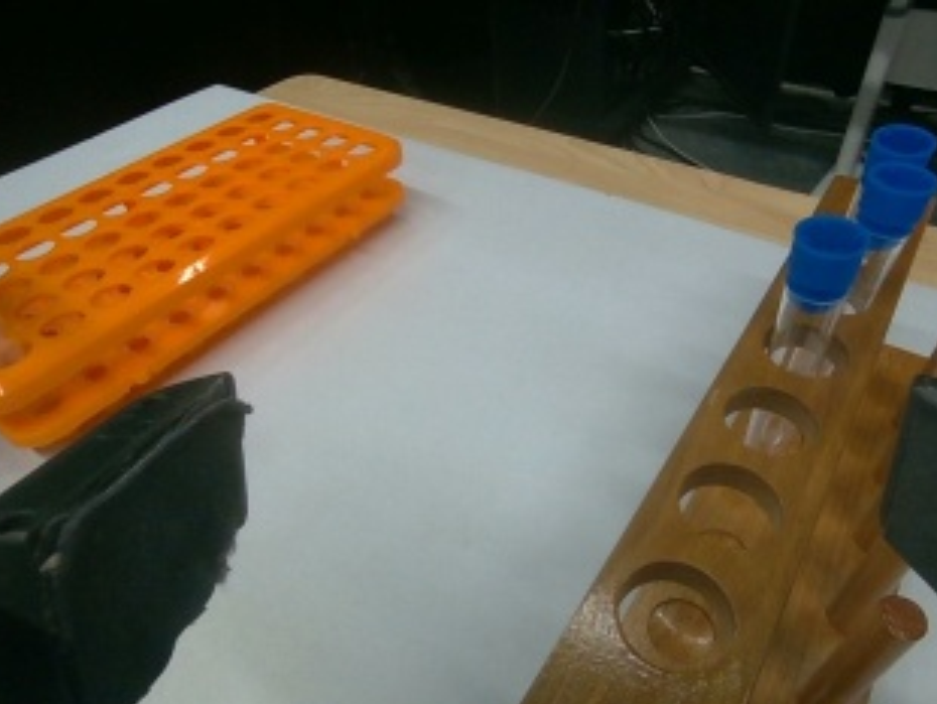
### How long is the blue cap at [832, 240] at its longest point? Round it.
Around 2 centimeters, longest side.

### Say which is more distant from the camera: the blue cap at [832, 240] or the wooden stand.
The blue cap, I'd say.

### Quick check: how far is the wooden stand at [742, 626] from the orange rack at [125, 270]? Round it.
I get 29 centimeters.

